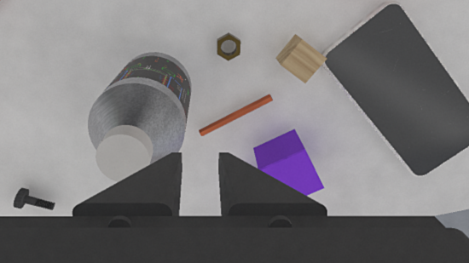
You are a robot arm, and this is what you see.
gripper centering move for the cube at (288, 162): 0.072 m to the right / 0.085 m down.
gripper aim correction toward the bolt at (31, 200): 0.163 m to the left / 0.144 m down.
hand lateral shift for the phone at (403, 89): 0.173 m to the right.
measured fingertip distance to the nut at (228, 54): 0.192 m.
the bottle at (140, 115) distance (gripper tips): 0.098 m.
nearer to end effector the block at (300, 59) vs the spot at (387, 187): The block at (300, 59).
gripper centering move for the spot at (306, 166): 0.087 m to the right / 0.088 m down.
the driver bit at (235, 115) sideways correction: 0.031 m to the right.
